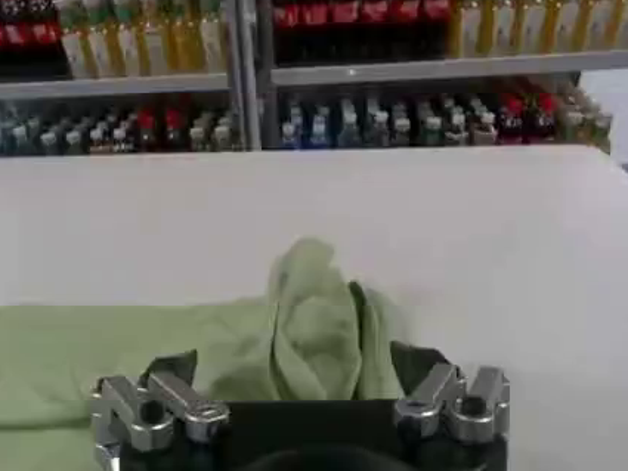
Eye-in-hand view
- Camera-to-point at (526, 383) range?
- 284 mm
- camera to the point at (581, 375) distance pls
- 289 mm
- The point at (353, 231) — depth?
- 437 mm
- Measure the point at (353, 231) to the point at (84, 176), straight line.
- 335 mm
